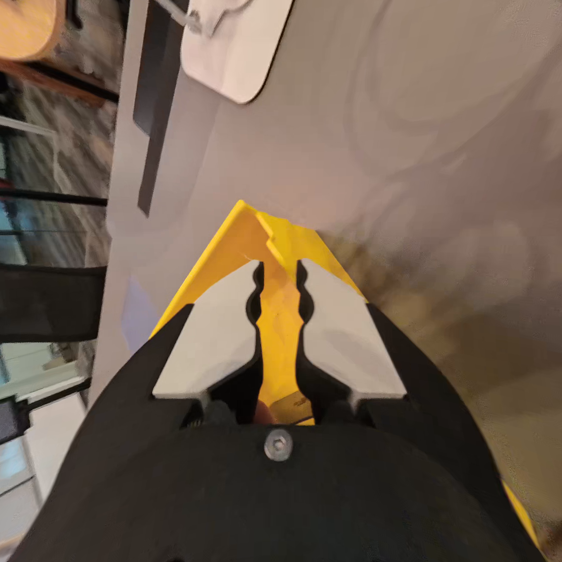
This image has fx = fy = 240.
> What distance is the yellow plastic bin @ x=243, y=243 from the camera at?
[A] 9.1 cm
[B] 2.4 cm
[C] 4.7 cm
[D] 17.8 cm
D
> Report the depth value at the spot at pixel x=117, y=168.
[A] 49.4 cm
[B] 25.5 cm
A
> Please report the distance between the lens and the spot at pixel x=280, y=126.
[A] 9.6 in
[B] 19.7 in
A
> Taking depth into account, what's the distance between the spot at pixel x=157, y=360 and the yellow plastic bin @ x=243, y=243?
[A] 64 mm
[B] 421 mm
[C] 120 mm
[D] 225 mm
C
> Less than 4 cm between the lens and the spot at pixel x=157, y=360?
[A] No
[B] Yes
A
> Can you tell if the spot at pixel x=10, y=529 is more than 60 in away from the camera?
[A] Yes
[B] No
A
